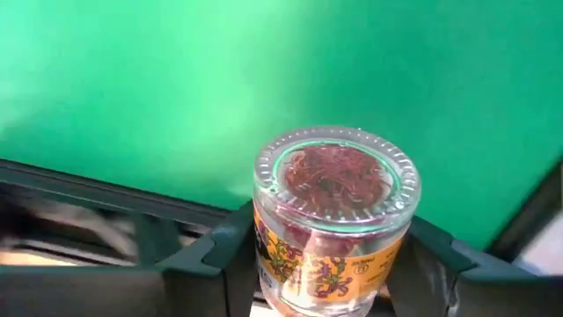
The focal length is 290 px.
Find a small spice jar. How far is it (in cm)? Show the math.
Pixel: (337, 180)
Endpoints: (255, 221), (409, 221)
Size in pixels = 409 - 255 = 154 px
Actual size ~ 3.7 cm
Distance from the camera = focal length * actual size / size in pixels = 290 * 3.7 / 154 = 7.0 cm
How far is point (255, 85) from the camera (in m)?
0.150
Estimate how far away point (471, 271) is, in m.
0.056
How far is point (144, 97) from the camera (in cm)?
16.2
